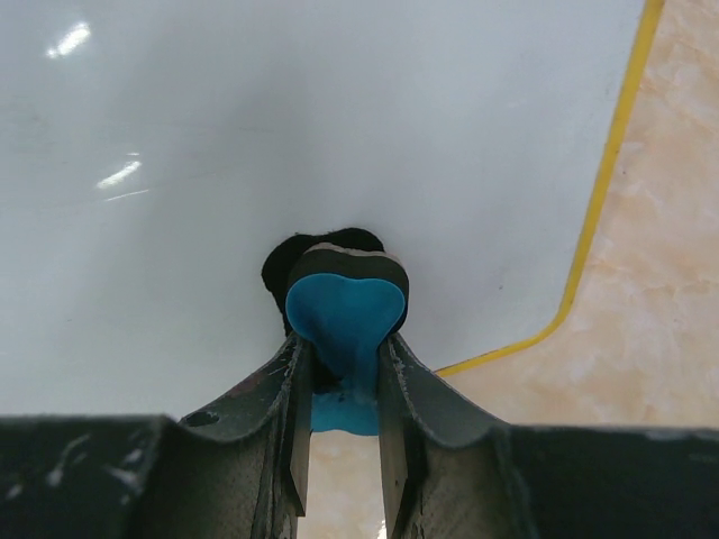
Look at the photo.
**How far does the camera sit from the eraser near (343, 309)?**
12.1 centimeters, roughly.

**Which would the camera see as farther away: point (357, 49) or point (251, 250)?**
Point (251, 250) is the more distant one.

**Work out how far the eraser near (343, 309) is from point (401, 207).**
Looks like 4.0 centimeters.

